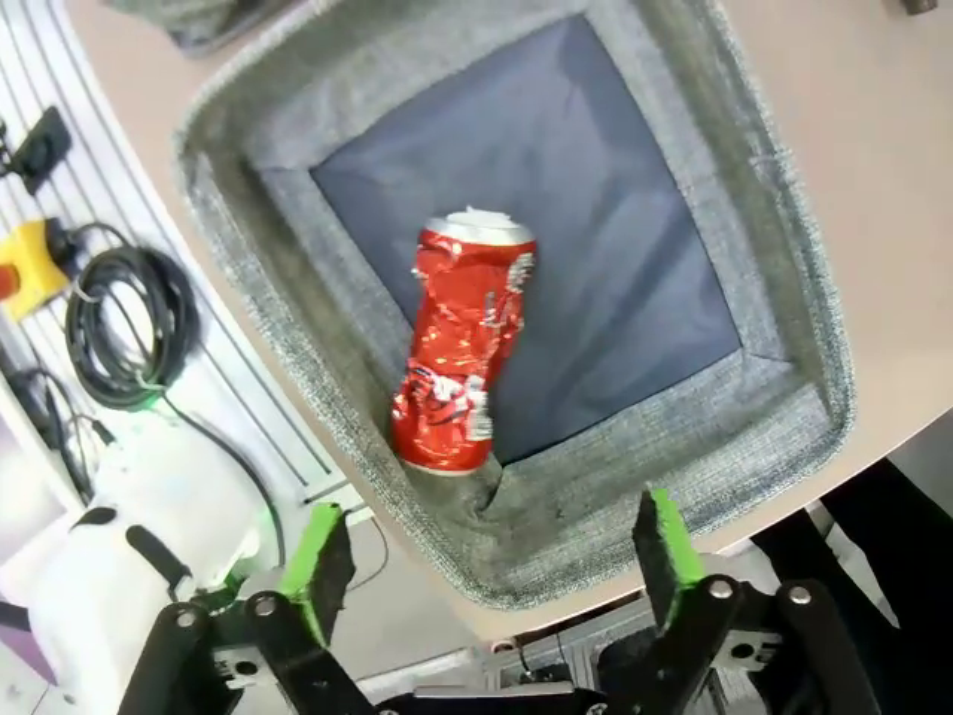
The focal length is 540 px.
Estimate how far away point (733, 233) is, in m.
0.258
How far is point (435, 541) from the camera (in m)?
0.259
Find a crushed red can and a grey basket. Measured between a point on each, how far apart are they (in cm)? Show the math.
Crushed red can: pixel (465, 343), depth ≈ 24.7 cm
Grey basket: pixel (775, 224), depth ≈ 21.6 cm
Difference in the image plane ≈ 15.2 cm
Depth difference = 24.7 − 21.6 = 3.1 cm
Straight-line distance = √(difference in the image plane² + depth difference²) = √(15.2² + 3.1²) = 15.5 cm
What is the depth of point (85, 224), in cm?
41.0
